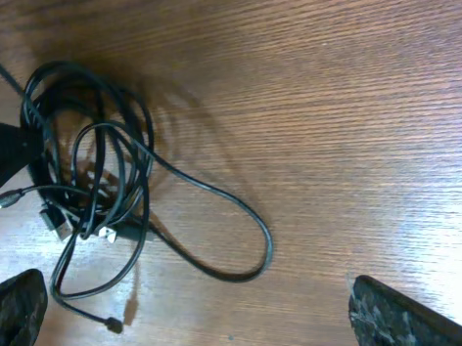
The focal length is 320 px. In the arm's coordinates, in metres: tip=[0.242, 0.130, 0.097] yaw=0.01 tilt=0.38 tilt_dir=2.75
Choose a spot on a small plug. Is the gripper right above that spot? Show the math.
Small plug: at (11, 196)
Where the gripper would land: (263, 184)
Gap right in the picture: about -0.204 m
Gap up in the picture: about -0.033 m
Picture right, in the arm's axes = (cos(yaw), sin(yaw)) = (cos(0.01), sin(0.01)) = (1.000, 0.010)
Picture up, in the arm's axes = (-sin(yaw), cos(yaw)) = (-0.010, 1.000)
Move = gap right * picture right + gap up * picture up = -0.204 * (1.000, 0.010) + (-0.033) * (-0.010, 1.000) = (-0.204, -0.035) m
Goal = tip + move = (0.242, 0.130) + (-0.204, -0.035) = (0.038, 0.095) m
Length of the move = sqrt((-0.204)^2 + (-0.035)^2) = 0.207 m
Lined up (within 0.02 m)? 0.207 >= 0.02, so no
